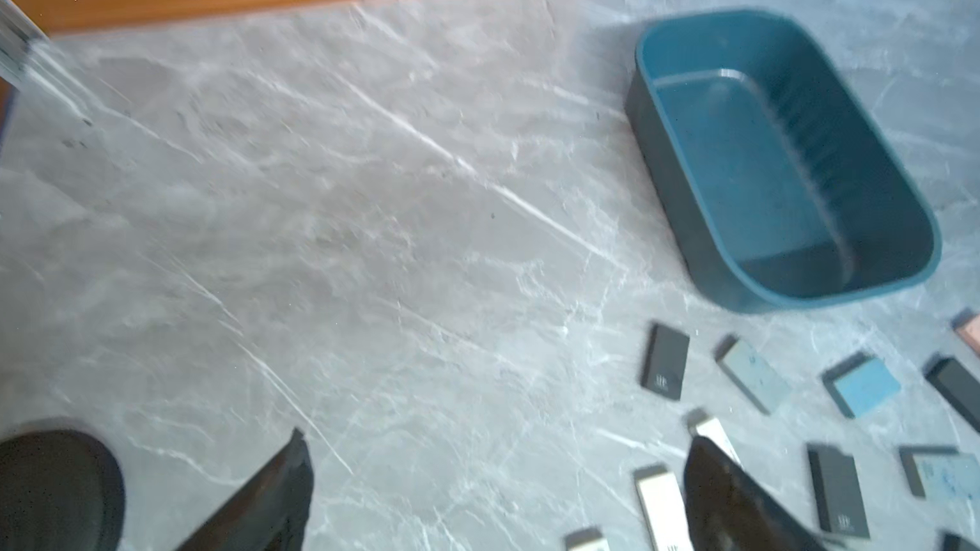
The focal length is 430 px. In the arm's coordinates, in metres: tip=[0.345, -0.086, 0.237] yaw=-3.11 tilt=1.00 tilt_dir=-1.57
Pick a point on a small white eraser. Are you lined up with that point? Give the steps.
Small white eraser: at (657, 482)
Going straight down, the gripper lands at: (484, 476)
Offset right in the picture ≈ 0.110 m
Offset up in the picture ≈ -0.002 m
Picture right, in the arm's axes = (cos(yaw), sin(yaw)) = (cos(-3.11), sin(-3.11)) = (-1.000, -0.032)
Picture up, in the arm's axes = (-sin(yaw), cos(yaw)) = (0.032, -1.000)
Move = offset right · picture right + offset up · picture up = 0.110 · (-1.000, -0.032) + (-0.002) · (0.032, -1.000) = (-0.110, -0.002) m
Target = tip + move = (0.345, -0.086) + (-0.110, -0.002) = (0.235, -0.088) m
Distance to move = √((-0.110)² + (-0.002)²) = 0.110 m
Lined up (within 0.02 m)? 0.110 ≥ 0.02, so no
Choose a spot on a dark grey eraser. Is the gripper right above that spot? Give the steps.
Dark grey eraser: at (956, 383)
Going straight down, the gripper lands at: (484, 476)
Offset right in the picture ≈ 0.337 m
Offset up in the picture ≈ 0.053 m
Picture right, in the arm's axes = (cos(yaw), sin(yaw)) = (cos(-3.11), sin(-3.11)) = (-1.000, -0.032)
Picture up, in the arm's axes = (-sin(yaw), cos(yaw)) = (0.032, -1.000)
Move = offset right · picture right + offset up · picture up = 0.337 · (-1.000, -0.032) + 0.053 · (0.032, -1.000) = (-0.335, -0.064) m
Target = tip + move = (0.345, -0.086) + (-0.335, -0.064) = (0.010, -0.150) m
Distance to move = √((-0.335)² + (-0.064)²) = 0.341 m
Lined up (within 0.02 m)? 0.341 ≥ 0.02, so no
